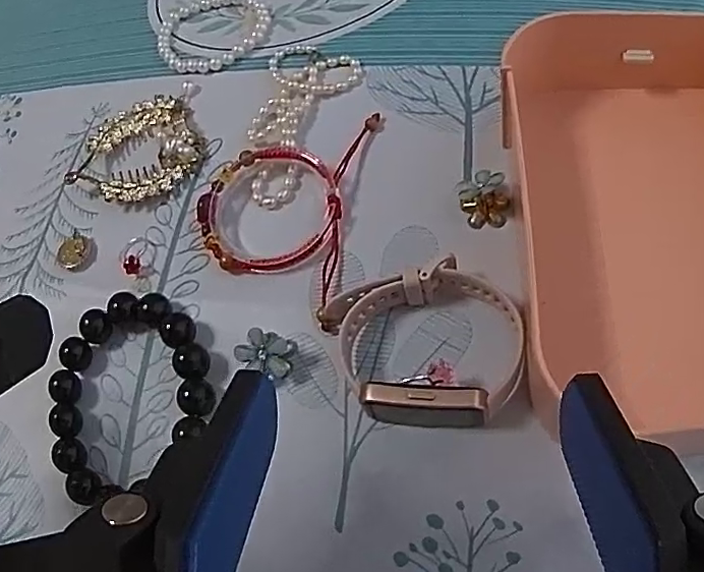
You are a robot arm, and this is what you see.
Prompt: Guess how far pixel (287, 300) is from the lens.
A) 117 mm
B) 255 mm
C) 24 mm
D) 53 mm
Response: B)

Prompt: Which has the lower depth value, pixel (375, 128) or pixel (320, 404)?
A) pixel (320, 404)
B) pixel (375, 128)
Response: A)

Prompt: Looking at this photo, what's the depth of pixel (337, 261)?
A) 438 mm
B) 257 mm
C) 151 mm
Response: B)

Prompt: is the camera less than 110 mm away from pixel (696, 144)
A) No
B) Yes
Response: A)

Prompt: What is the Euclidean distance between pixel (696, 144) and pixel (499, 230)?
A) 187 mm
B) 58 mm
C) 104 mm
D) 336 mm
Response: C)

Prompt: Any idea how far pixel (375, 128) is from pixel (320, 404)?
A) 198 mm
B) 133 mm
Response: B)

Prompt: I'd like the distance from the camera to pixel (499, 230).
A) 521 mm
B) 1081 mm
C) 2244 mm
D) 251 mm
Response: D)

